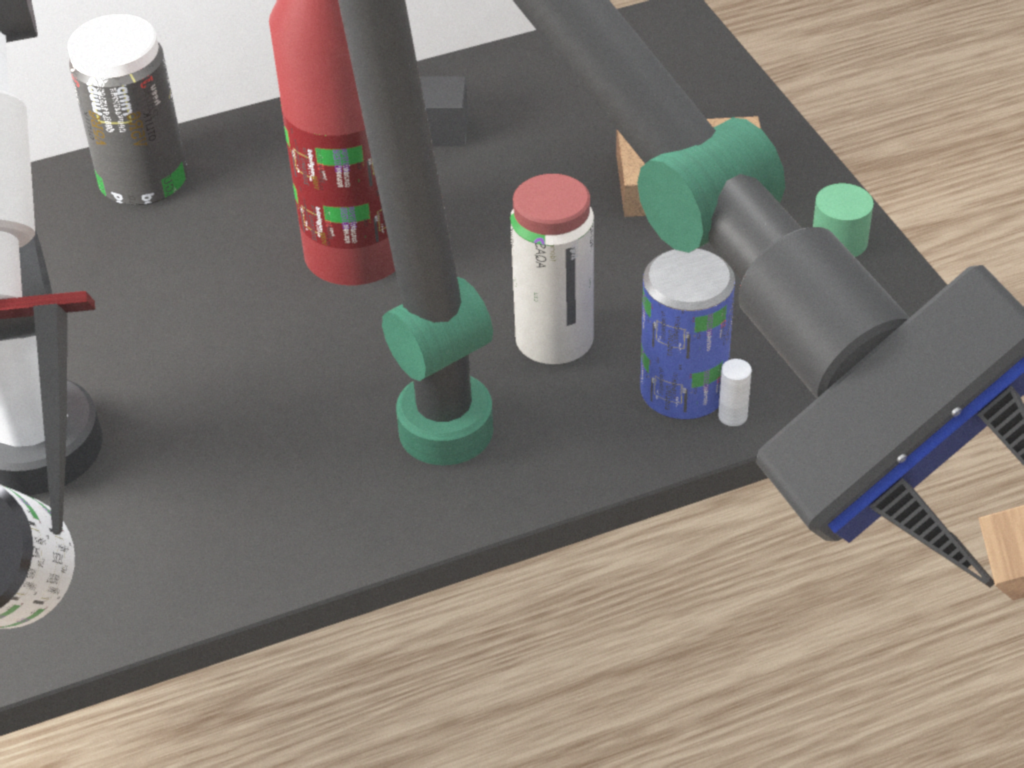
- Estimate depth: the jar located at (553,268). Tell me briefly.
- 1.4 meters from the camera.
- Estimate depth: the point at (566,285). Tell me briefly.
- 1.4 meters from the camera.
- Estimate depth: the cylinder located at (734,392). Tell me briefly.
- 1.4 meters from the camera.
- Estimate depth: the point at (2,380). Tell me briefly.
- 1.3 meters from the camera.
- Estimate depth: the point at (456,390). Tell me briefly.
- 1.3 meters from the camera.
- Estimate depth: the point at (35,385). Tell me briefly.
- 1.3 meters from the camera.
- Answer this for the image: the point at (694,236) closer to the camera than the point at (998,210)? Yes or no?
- Yes
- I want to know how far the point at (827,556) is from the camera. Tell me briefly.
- I'd say 2.2 meters.
